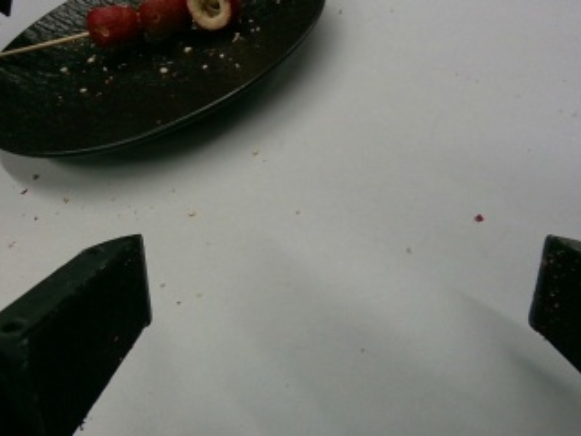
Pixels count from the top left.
### Distance of the point at (164, 111) from camera < 0.5 metres? Answer yes or no.
yes

### Distance of the point at (57, 104) from camera < 0.1 metres? Answer yes or no.
no

### Distance of the point at (480, 198) from camera < 0.2 metres? Answer yes or no.
yes

### Distance of the point at (95, 77) from camera < 0.5 metres? Answer yes or no.
yes

### Distance of the point at (567, 255) from camera < 0.1 metres? Answer yes or no.
yes

### Distance of the point at (572, 77) from camera < 0.1 metres? Answer yes or no.
no

### What depth would a depth sensor at the camera report for the point at (164, 329)? (in meters) A rough figure will do.
about 0.13 metres

### what is distance between the point at (164, 111) and the point at (480, 198)
(in meters) A rough figure will do.
about 0.14 metres

